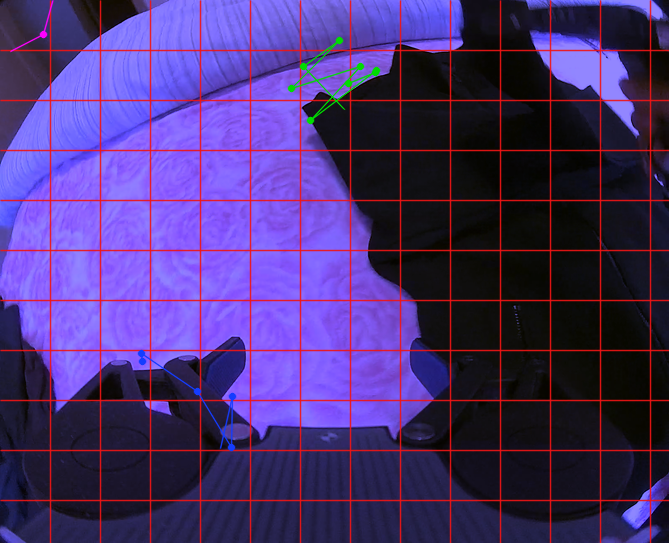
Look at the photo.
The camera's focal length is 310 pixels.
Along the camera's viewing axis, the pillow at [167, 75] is 0.368 m out.
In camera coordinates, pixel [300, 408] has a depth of 0.234 m.
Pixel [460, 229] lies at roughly 0.263 m from the camera.
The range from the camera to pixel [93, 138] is 0.396 m.
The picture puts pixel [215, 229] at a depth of 0.315 m.
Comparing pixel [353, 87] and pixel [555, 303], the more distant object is pixel [353, 87].
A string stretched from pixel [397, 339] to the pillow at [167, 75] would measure 0.500 m.
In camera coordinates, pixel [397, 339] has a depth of 0.246 m.
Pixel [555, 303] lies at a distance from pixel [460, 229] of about 0.114 m.
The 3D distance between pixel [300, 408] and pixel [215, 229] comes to 0.202 m.
